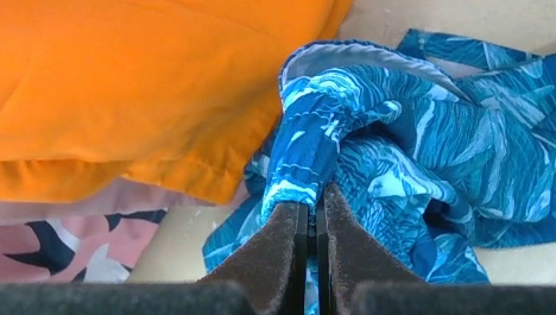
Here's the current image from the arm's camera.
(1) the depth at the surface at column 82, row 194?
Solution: 32.3 cm
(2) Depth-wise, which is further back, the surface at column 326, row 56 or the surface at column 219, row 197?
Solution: the surface at column 219, row 197
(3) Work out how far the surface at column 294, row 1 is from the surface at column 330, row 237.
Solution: 32.3 cm
